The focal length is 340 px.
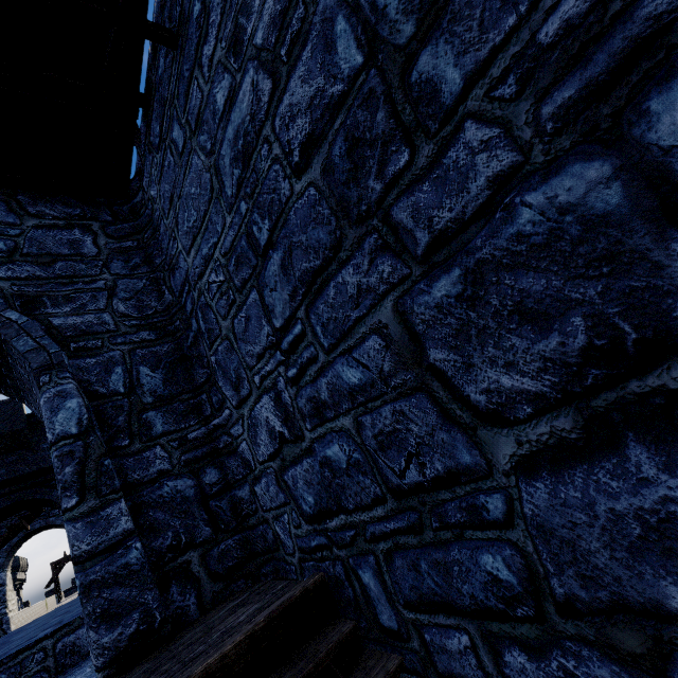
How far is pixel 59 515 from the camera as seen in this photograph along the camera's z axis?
17.7m

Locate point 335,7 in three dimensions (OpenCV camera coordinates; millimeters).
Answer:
(-21, -1871, 1916)

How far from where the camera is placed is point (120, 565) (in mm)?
3145

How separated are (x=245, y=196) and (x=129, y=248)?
314 centimetres

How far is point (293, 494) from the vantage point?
3.14 meters

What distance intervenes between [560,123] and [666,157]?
1.17ft

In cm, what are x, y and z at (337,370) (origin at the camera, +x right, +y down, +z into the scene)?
(-1, 22, 240)

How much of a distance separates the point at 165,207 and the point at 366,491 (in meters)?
4.35

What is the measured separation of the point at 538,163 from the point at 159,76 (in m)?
4.62

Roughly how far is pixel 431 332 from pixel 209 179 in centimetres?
292

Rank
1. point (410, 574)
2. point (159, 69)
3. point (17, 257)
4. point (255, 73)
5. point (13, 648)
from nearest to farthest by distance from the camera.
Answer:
point (410, 574) < point (255, 73) < point (159, 69) < point (17, 257) < point (13, 648)

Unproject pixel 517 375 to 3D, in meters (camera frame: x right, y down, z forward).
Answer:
(0.78, 0.16, 1.49)

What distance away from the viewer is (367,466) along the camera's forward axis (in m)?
2.32

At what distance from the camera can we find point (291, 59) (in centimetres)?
225

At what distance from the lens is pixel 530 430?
1483 mm

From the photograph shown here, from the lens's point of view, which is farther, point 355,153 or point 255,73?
point 255,73

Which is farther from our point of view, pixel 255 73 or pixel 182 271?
pixel 182 271

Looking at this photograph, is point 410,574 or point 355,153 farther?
point 410,574

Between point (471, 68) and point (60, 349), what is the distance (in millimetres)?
4690

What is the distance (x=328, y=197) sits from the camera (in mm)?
2191

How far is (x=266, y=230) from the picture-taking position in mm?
2799

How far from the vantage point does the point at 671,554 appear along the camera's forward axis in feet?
3.91

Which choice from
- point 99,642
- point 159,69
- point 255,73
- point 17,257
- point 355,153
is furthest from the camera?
point 17,257
